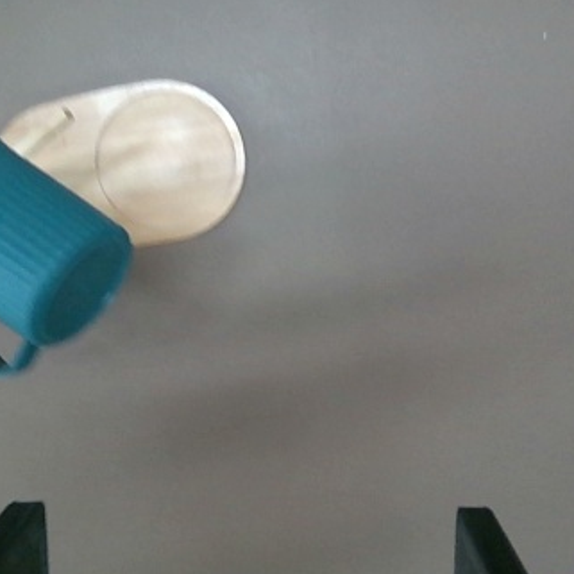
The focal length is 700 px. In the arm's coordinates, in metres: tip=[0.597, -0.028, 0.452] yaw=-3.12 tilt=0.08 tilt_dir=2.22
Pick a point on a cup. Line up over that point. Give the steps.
Cup: pixel (9, 245)
Going straight down, the gripper lands at: (263, 248)
Offset right in the picture ≈ -0.123 m
Offset up in the picture ≈ 0.042 m
Picture right, in the arm's axes = (cos(yaw), sin(yaw)) = (cos(-3.12), sin(-3.12)) = (-1.000, -0.022)
Picture up, in the arm's axes = (-sin(yaw), cos(yaw)) = (0.022, -1.000)
Move = offset right × picture right + offset up × picture up = -0.123 × (-1.000, -0.022) + 0.042 × (0.022, -1.000) = (0.124, -0.039) m
New position = tip + move = (0.597, -0.028) + (0.124, -0.039) = (0.721, -0.067) m
Length of the move = √(0.124² + (-0.039)²) = 0.130 m
Lined up before the move (within 0.02 m)? 0.130 ≥ 0.02, so no
